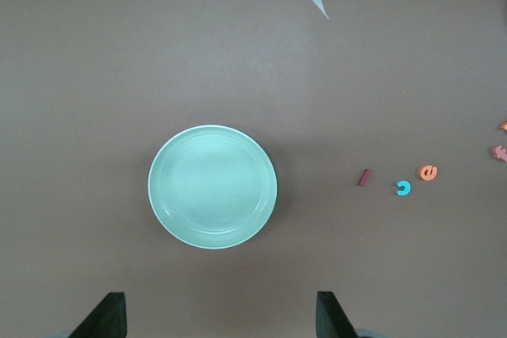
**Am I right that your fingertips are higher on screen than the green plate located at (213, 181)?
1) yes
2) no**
2)

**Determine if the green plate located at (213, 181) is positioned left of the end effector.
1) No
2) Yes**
2)

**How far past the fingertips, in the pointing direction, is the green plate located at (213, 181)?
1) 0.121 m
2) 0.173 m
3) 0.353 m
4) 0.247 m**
3)

